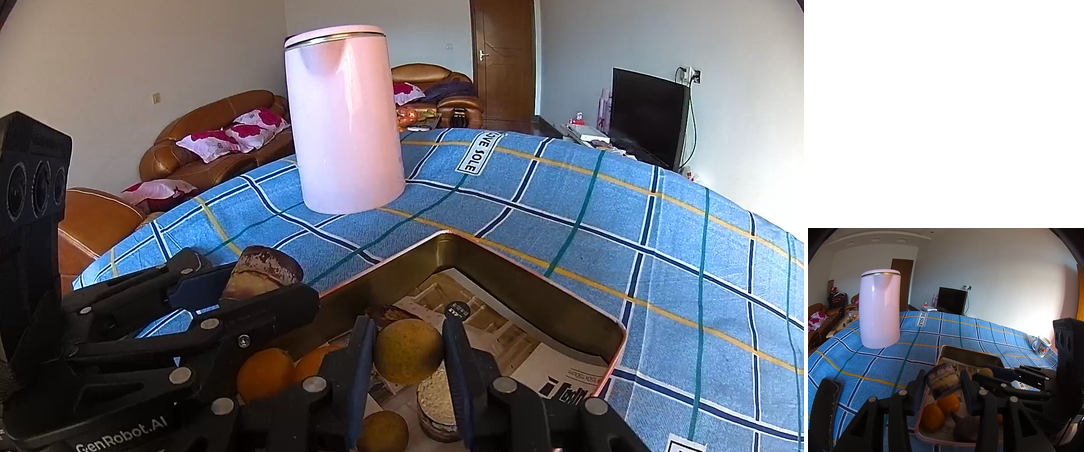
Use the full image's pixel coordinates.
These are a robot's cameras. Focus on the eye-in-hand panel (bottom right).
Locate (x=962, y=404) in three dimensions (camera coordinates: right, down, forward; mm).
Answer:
(35, 104, 166)

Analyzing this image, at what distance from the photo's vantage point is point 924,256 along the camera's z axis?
256.7cm

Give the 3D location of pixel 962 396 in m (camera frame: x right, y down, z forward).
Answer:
(0.038, 0.096, 0.182)

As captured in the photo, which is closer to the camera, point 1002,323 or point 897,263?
point 1002,323

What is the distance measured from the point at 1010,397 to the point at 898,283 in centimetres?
33.0

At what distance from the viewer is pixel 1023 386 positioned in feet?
0.70

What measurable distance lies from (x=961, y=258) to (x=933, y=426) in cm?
232.0

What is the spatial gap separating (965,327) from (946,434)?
0.39 m

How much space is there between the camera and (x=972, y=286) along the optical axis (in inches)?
60.40

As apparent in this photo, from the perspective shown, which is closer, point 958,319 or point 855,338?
point 855,338

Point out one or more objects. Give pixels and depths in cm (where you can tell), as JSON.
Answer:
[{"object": "dark phone", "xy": [827, 398]}, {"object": "whole purple sweet potato", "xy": [967, 428], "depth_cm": 9.1}, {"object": "blue checked tablecloth", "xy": [877, 362], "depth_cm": 21.1}, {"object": "printed mug", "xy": [1041, 346]}, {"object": "pink-rimmed metal tray", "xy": [970, 354], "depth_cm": 25.1}, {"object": "tall pink kettle", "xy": [880, 309], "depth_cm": 22.3}]

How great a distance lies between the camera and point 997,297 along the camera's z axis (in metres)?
1.23

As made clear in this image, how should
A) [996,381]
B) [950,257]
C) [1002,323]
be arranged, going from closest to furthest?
[996,381], [1002,323], [950,257]

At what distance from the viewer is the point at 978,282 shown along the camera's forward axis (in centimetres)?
141.8

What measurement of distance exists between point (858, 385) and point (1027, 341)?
744 millimetres

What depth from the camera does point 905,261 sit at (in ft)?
9.71

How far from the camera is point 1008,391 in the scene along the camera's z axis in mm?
85

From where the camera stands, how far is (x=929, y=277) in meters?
2.58
